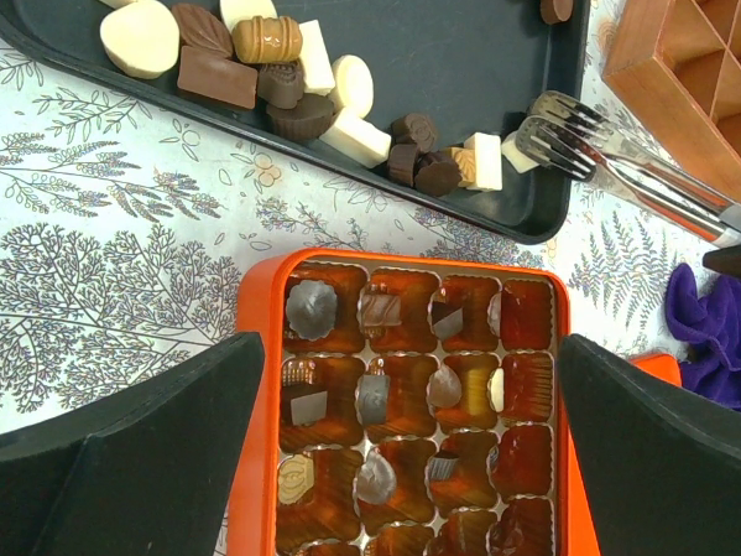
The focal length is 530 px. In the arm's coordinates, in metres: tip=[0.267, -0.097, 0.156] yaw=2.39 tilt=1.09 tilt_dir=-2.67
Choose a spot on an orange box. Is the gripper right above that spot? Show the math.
Orange box: pixel (260, 294)
Where the gripper would land: (251, 338)
Gap right in the picture ≈ -0.008 m
Gap up in the picture ≈ 0.020 m
Picture right, in the arm's axes = (cos(yaw), sin(yaw)) = (cos(2.39), sin(2.39)) = (-0.731, 0.683)
Picture up, in the arm's axes = (-sin(yaw), cos(yaw)) = (-0.683, -0.731)
Move = gap right × picture right + gap up × picture up = -0.008 × (-0.731, 0.683) + 0.020 × (-0.683, -0.731) = (-0.008, -0.020) m
Goal = tip + move = (0.267, -0.097) + (-0.008, -0.020) = (0.259, -0.117) m
Length of the move = √((-0.008)² + (-0.020)²) = 0.022 m
Lined up (within 0.02 m)? 0.022 ≥ 0.02, so no
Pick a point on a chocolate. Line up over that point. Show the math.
Chocolate: pixel (202, 29)
Where the gripper would land: (251, 338)
Gap right in the picture ≈ -0.036 m
Gap up in the picture ≈ 0.147 m
Picture right, in the arm's axes = (cos(yaw), sin(yaw)) = (cos(2.39), sin(2.39)) = (-0.731, 0.683)
Picture up, in the arm's axes = (-sin(yaw), cos(yaw)) = (-0.683, -0.731)
Move = gap right × picture right + gap up × picture up = -0.036 × (-0.731, 0.683) + 0.147 × (-0.683, -0.731) = (-0.074, -0.132) m
Goal = tip + move = (0.267, -0.097) + (-0.074, -0.132) = (0.193, -0.229) m
Length of the move = √((-0.074)² + (-0.132)²) = 0.151 m
Lined up before the move (within 0.02 m)? 0.151 ≥ 0.02, so no
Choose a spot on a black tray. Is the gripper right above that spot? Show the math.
Black tray: pixel (447, 31)
Where the gripper would land: (251, 338)
Gap right in the picture ≈ 0.121 m
Gap up in the picture ≈ 0.206 m
Picture right, in the arm's axes = (cos(yaw), sin(yaw)) = (cos(2.39), sin(2.39)) = (-0.731, 0.683)
Picture up, in the arm's axes = (-sin(yaw), cos(yaw)) = (-0.683, -0.731)
Move = gap right × picture right + gap up × picture up = 0.121 × (-0.731, 0.683) + 0.206 × (-0.683, -0.731) = (-0.229, -0.068) m
Goal = tip + move = (0.267, -0.097) + (-0.229, -0.068) = (0.038, -0.165) m
Length of the move = √((-0.229)² + (-0.068)²) = 0.239 m
Lined up (within 0.02 m)? 0.239 ≥ 0.02, so no
